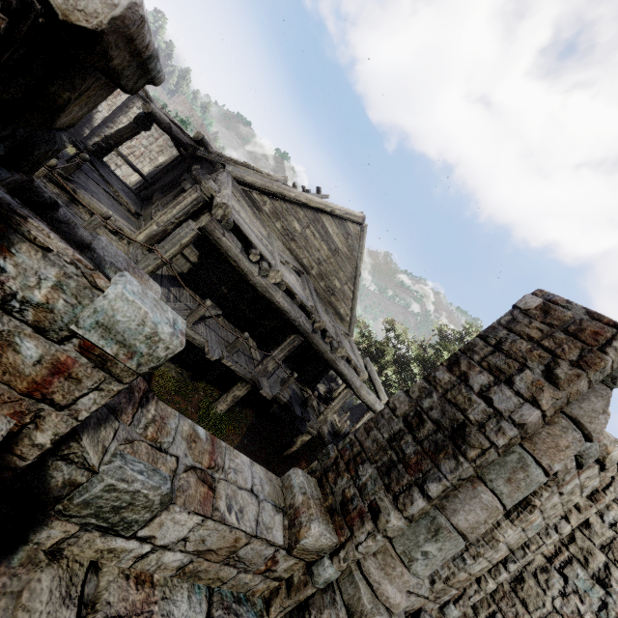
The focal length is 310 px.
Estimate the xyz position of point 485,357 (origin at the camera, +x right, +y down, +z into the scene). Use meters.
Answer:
(2.43, 0.67, 4.27)

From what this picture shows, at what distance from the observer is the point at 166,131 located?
11469 millimetres

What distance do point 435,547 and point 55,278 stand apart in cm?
447

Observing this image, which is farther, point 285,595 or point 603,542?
point 603,542

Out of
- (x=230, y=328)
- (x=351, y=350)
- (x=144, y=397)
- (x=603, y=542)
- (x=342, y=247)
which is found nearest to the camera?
(x=144, y=397)

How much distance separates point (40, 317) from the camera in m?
1.41

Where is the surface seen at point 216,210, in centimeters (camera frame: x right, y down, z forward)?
(-209, -224, 700)

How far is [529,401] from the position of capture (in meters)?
3.62

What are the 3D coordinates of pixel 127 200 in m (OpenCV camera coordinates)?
(-5.82, -3.49, 9.94)

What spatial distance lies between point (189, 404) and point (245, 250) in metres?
5.05

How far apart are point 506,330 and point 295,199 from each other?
7.57 meters

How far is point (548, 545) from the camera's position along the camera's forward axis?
6590 mm

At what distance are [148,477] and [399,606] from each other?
327cm

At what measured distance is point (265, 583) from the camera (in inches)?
145

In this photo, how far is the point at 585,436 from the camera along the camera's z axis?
11.7 ft

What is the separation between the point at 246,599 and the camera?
362cm

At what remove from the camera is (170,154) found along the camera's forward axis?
1977 centimetres

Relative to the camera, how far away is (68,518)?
2.22m

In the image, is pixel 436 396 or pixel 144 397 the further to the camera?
pixel 436 396

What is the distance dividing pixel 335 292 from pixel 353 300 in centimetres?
103

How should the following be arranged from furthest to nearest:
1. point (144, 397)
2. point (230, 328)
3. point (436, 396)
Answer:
point (230, 328), point (436, 396), point (144, 397)

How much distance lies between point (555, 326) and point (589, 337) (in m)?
0.36

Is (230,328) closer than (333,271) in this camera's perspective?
Yes
